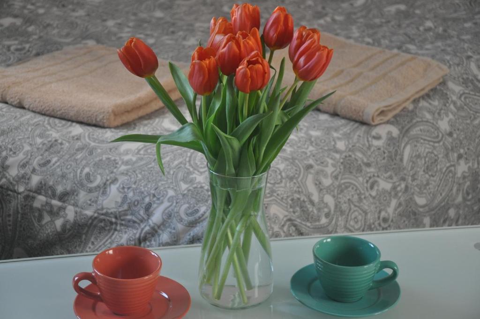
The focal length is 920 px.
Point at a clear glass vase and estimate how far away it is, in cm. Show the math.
Location: (236, 244)
Endpoints: (234, 308), (238, 178)
Size in the image = √((238 − 234)² + (308 − 178)²) = 130 px
Real size ≈ 18.2 cm
Distance from the camera = focal length × real size / size in the image = 920 × 18.2 / 130 = 128.8 cm
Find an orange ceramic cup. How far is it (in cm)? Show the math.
Location: (122, 278)
Endpoints: (75, 290), (160, 269)
Size in the image = √((160 − 75)² + (290 − 269)²) = 88 px
Real size ≈ 11.9 cm
Distance from the camera = focal length × real size / size in the image = 920 × 11.9 / 88 = 124.4 cm
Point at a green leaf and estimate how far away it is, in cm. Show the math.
Location: (155, 140)
Endpoints: (110, 140), (201, 146)
Size in the image = √((201 − 110)² + (146 − 140)²) = 91 px
Real size ≈ 12.4 cm
Distance from the camera = focal length × real size / size in the image = 920 × 12.4 / 91 = 125.4 cm
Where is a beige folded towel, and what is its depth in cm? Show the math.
Location: (369, 79)
Endpoints: (273, 64), (438, 82)
Size in the image = √((438 − 273)² + (82 − 64)²) = 166 px
Real size ≈ 42.5 cm
Distance from the camera = focal length × real size / size in the image = 920 × 42.5 / 166 = 235.5 cm
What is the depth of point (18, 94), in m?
2.158
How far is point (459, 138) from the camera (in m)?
2.245
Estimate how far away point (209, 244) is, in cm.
128.4
